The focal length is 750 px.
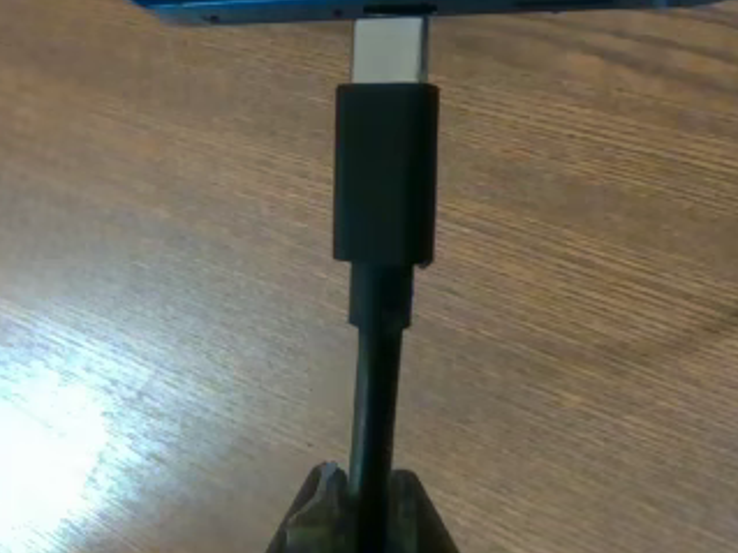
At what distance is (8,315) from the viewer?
378 mm

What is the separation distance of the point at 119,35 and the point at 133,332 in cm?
14.5

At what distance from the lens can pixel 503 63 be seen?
282 millimetres

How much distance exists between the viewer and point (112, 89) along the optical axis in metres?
0.36

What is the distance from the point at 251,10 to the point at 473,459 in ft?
0.73

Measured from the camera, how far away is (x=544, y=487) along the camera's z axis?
10.46 inches

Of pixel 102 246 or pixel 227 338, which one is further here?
pixel 102 246

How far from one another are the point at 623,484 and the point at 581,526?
0.067ft

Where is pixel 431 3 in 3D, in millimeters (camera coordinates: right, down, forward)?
(7, -29, 79)

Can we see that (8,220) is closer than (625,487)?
No

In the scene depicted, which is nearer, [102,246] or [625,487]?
[625,487]

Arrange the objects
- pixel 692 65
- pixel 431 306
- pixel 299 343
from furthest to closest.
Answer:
pixel 299 343 > pixel 431 306 > pixel 692 65

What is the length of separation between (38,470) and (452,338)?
0.22m

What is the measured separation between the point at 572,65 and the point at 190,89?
172mm

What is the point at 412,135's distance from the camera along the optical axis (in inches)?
3.40

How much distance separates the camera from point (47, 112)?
1.241 feet

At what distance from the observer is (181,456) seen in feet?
1.08

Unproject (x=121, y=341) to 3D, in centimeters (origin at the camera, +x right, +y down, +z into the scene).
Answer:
(-11.3, 2.9, 34.7)

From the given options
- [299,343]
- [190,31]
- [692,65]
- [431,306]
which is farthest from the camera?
[190,31]

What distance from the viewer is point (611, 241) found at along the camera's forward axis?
0.858 ft

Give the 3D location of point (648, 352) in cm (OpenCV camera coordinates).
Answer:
(9.5, 2.5, 25.4)

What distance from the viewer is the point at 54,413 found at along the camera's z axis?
1.183 ft

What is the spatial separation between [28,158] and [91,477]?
6.39 inches
